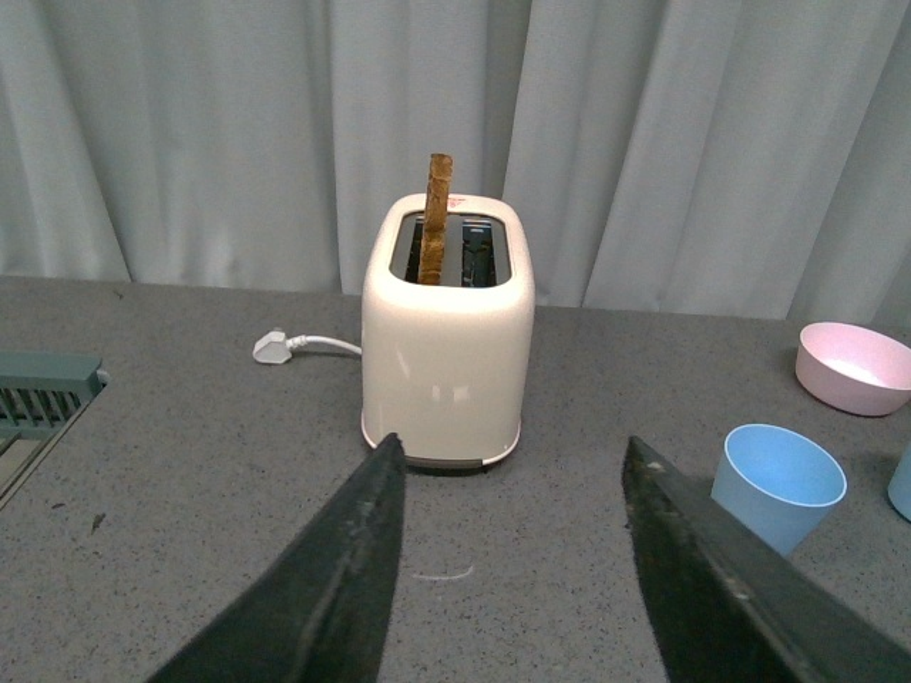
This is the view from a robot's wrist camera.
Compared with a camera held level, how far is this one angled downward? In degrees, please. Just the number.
32
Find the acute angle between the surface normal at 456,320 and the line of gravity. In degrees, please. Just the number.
77
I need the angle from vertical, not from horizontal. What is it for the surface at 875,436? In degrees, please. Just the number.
90
